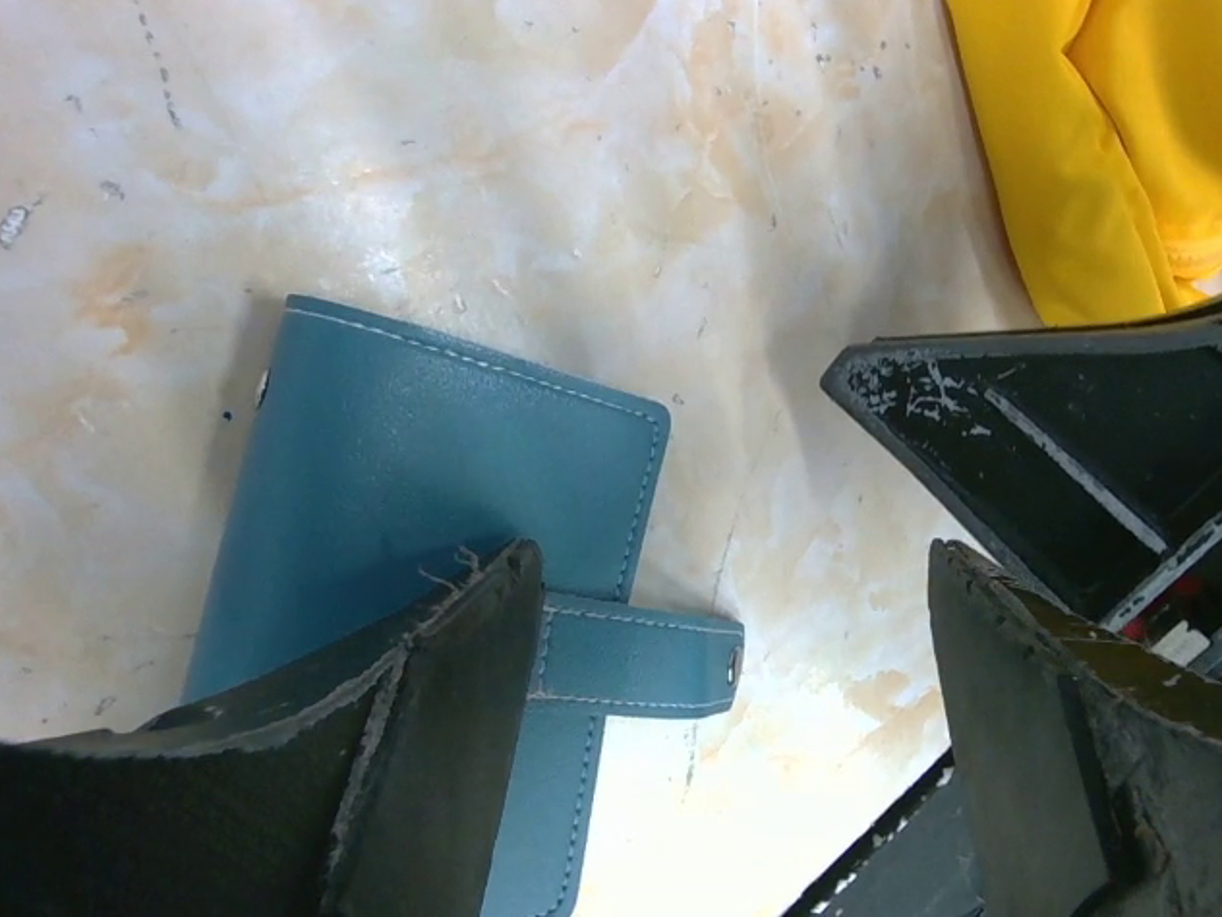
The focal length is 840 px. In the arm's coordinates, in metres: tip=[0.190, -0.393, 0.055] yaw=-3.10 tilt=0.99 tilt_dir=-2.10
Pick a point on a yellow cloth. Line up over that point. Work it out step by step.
Yellow cloth: at (1186, 109)
Spot straight below the gripper: (644, 537)
Offset right in the image ≈ 0.164 m
Offset up in the image ≈ 0.110 m
Image right, in the arm's axes = (cos(yaw), sin(yaw)) = (cos(-3.10), sin(-3.10)) = (-0.999, -0.042)
Image up, in the arm's axes = (-sin(yaw), cos(yaw)) = (0.042, -0.999)
Move = offset right × image right + offset up × image up = 0.164 × (-0.999, -0.042) + 0.110 × (0.042, -0.999) = (-0.159, -0.117) m
New position = tip + move = (0.190, -0.393) + (-0.159, -0.117) = (0.031, -0.510) m
Length of the move = √((-0.159)² + (-0.117)²) = 0.197 m
Lined up to begin with (within 0.02 m)? 0.197 ≥ 0.02, so no
